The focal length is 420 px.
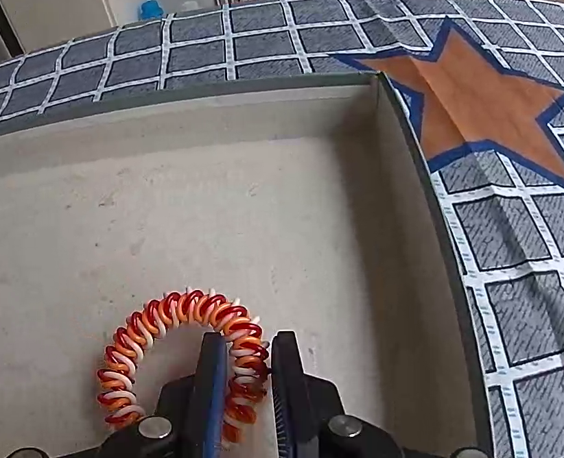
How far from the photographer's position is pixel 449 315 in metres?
0.11

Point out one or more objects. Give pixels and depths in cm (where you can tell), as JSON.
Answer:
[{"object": "orange star", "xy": [477, 116], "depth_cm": 20.2}, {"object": "orange-and-white coil bracelet", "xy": [182, 349]}]

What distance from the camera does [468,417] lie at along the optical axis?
96 millimetres

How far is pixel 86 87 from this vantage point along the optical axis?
247mm

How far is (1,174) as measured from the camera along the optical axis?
0.20m

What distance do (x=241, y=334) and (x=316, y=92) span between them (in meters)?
0.11

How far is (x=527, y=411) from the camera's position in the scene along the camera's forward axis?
119mm

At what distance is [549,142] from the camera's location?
0.19 m

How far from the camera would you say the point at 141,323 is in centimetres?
12.2

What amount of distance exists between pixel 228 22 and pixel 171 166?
14.2 centimetres

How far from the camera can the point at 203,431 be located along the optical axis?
0.228 ft

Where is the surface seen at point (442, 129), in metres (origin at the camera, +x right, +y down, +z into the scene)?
(0.080, -0.049, 0.195)

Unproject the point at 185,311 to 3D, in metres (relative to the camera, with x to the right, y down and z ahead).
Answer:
(-0.029, 0.025, 0.122)

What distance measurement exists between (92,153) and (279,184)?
96 millimetres

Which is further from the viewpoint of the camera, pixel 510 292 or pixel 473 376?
pixel 510 292

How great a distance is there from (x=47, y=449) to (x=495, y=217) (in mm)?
199

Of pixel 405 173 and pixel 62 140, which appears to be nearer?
pixel 405 173

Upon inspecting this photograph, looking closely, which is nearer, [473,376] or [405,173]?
[473,376]
